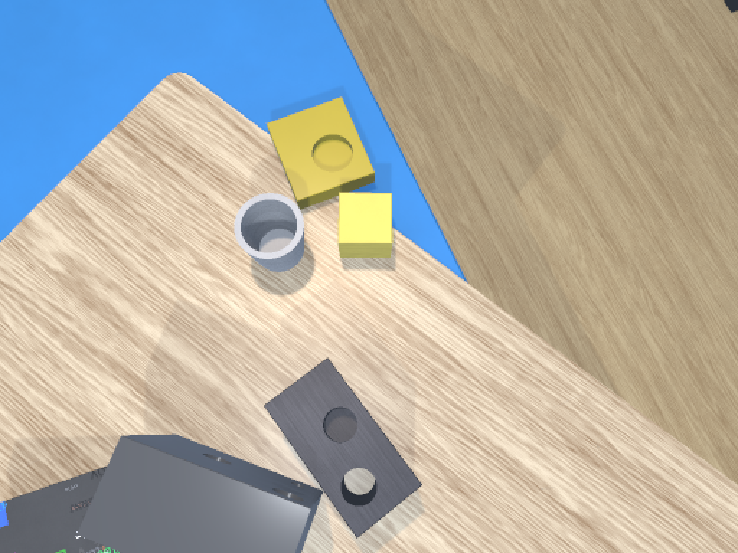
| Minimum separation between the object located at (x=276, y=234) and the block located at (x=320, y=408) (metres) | 0.076 |
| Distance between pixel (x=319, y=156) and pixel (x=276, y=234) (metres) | 0.069 |
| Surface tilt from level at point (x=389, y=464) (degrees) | 0 |
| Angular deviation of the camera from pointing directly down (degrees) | 14 |
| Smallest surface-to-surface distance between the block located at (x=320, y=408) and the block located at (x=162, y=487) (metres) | 0.007 |
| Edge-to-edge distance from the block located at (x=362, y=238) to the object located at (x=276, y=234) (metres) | 0.023 |
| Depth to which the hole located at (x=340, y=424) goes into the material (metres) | 0.016 |
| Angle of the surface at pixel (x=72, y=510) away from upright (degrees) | 71 |
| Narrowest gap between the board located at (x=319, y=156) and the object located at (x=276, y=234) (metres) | 0.013 |
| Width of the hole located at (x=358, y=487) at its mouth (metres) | 0.021 |
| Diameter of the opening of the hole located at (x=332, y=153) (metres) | 0.031 |
